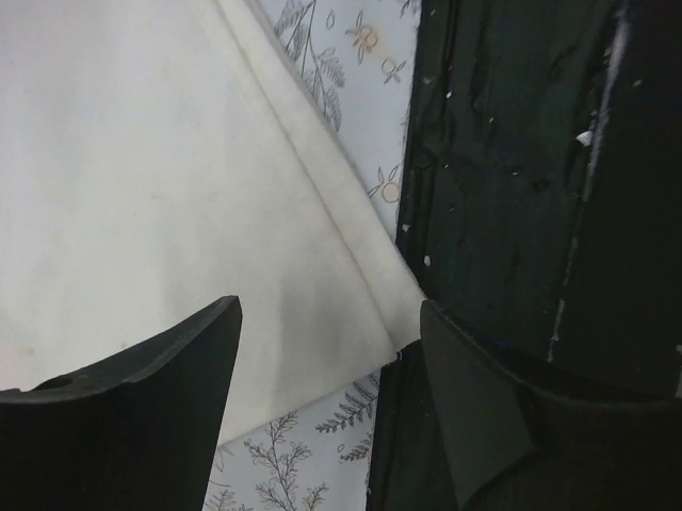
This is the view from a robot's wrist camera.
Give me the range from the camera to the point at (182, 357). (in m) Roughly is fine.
About 0.10 meters from the camera.
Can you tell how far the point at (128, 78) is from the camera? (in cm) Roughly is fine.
Roughly 18 centimeters from the viewpoint.
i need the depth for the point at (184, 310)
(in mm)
That's 200 millimeters.
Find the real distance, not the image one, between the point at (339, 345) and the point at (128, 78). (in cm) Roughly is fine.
About 15 centimeters, straight-line.
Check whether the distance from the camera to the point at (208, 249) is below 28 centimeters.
Yep
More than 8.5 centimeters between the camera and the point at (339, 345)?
Yep
